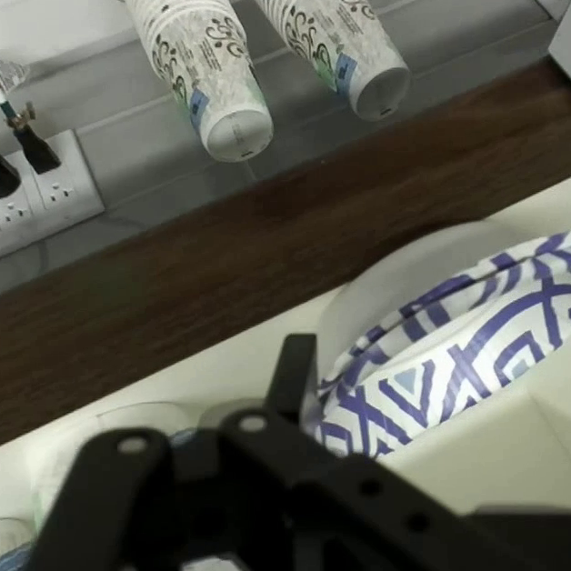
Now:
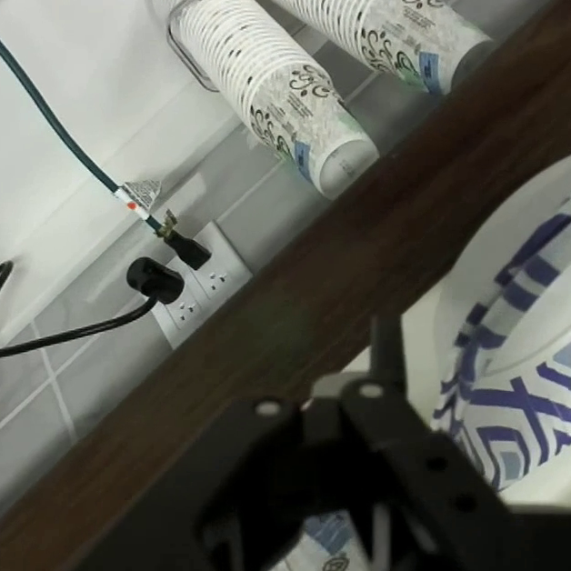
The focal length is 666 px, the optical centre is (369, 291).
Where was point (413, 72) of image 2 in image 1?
[328, 67]
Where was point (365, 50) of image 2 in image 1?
[288, 27]
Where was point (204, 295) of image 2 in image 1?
[40, 202]
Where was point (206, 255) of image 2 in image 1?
[55, 162]
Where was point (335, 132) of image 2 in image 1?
[239, 96]
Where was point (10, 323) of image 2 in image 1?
out of view
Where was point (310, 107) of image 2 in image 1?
[220, 61]
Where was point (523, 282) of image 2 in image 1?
[421, 319]
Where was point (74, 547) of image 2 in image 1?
out of view
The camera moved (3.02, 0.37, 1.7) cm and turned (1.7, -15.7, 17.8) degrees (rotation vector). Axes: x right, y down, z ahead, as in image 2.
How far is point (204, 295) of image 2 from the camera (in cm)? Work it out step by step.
Same point in image 1: (40, 202)
Lens distortion: small
Without the rotation = (40, 202) rotated by (-1.7, 15.7, -17.8) degrees = (235, 297)
Parallax in x = 235 - 204 = 31 px
Pixels from centre = 235 - 369 = -134 px
Depth = (focal length * move right - pixels from centre * move ahead) / parallax = (666 * 3.02 - (-134) * 1.7) / 31 = (2011.32 - (-227.8)) / 31 = 2239.12 / 31 = 72.2 cm
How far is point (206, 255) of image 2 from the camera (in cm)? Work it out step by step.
Same point in image 1: (55, 162)
Lens distortion: small
Without the rotation = (55, 162) rotated by (-1.7, 15.7, -17.8) degrees = (237, 259)
Parallax in x = 237 - 206 = 31 px
Pixels from centre = 237 - 369 = -132 px
Depth = (focal length * move right - pixels from centre * move ahead) / parallax = (666 * 3.02 - (-132) * 1.7) / 31 = (2011.32 - (-224.4)) / 31 = 2235.72 / 31 = 72.1 cm
